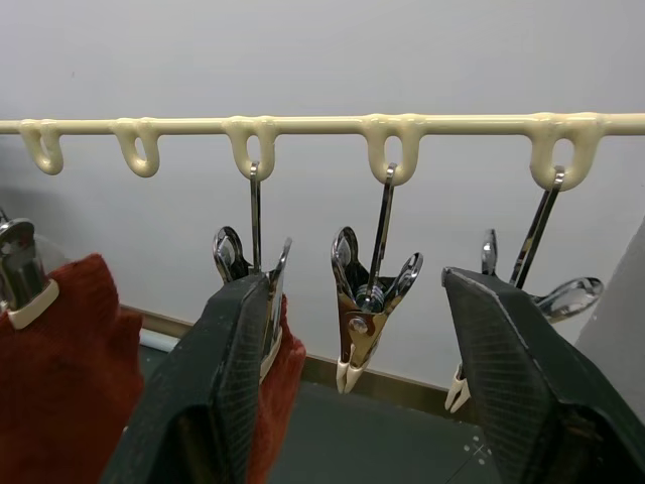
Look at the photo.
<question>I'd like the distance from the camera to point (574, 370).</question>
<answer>6.4 cm from the camera.</answer>
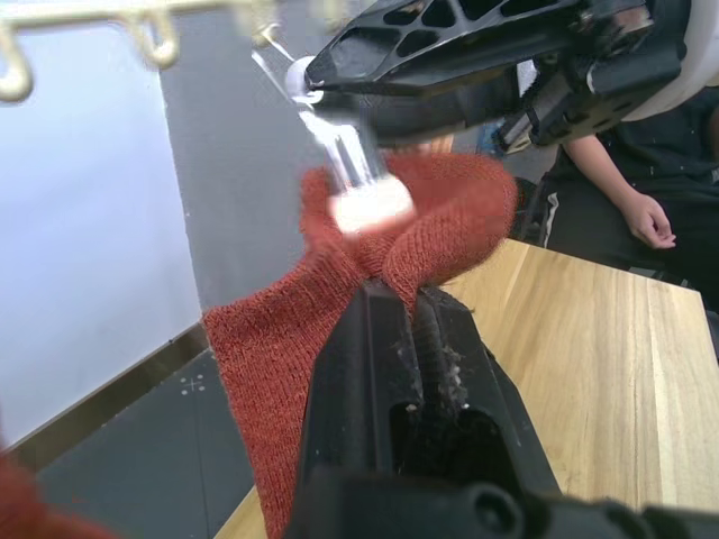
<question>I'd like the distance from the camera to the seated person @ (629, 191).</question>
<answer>93.7 cm from the camera.</answer>
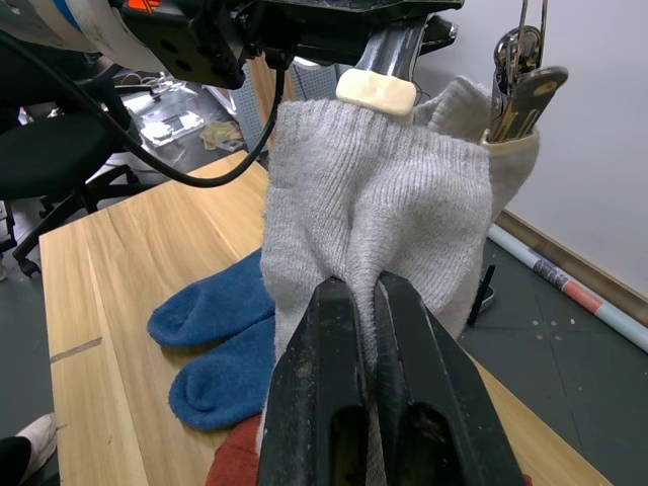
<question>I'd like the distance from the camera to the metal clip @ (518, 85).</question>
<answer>11.3 cm from the camera.</answer>
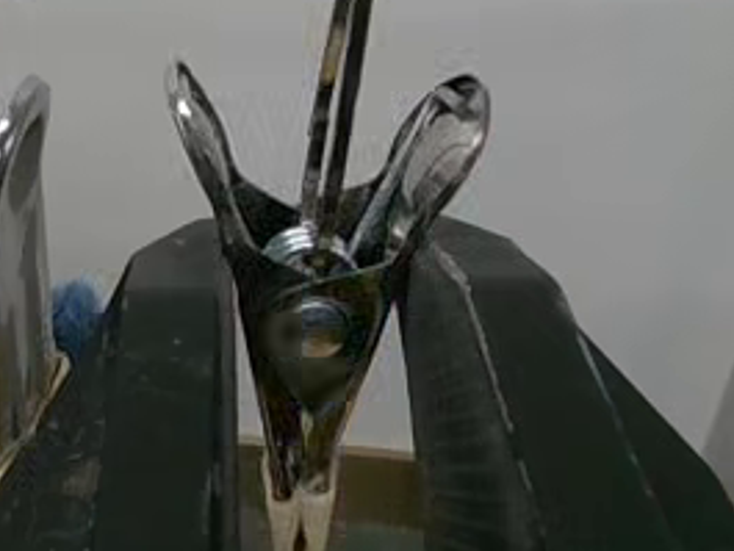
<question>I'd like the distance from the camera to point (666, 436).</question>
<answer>7.6 cm from the camera.</answer>
